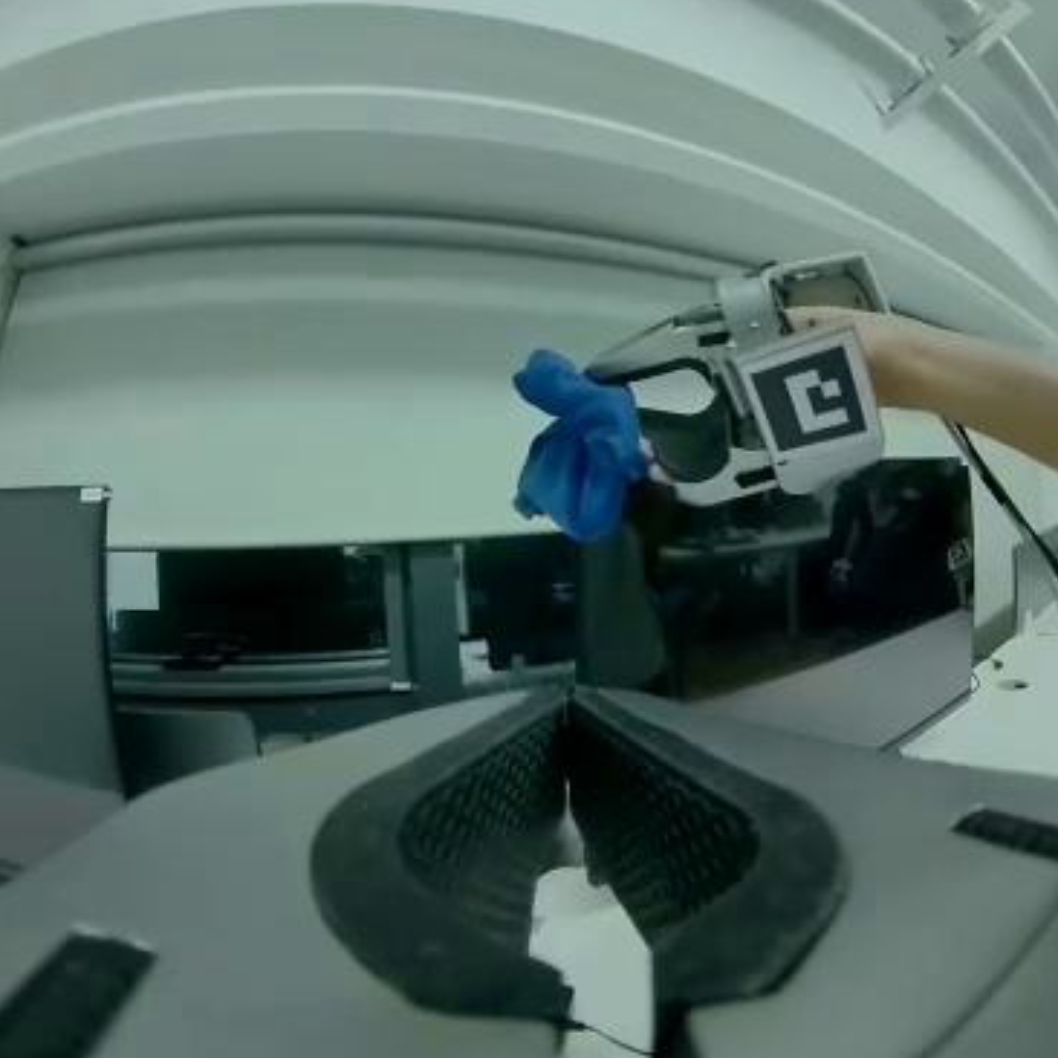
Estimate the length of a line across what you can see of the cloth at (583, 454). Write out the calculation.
Actual size ≈ 10.6 cm
Edges: (581, 370), (585, 538)
Size in the image = √((585 - 581)² + (538 - 370)²) = 168 px
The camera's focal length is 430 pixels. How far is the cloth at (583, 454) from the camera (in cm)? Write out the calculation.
Distance from the camera = focal length · actual size / size in the image = 430 · 10.6 / 168 = 27.1 cm
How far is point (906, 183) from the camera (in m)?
0.899
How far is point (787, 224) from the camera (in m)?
0.847
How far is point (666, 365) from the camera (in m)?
0.264
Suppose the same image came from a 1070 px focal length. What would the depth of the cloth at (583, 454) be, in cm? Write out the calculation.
Distance from the camera = focal length · actual size / size in the image = 1070 · 10.6 / 168 = 67.5 cm
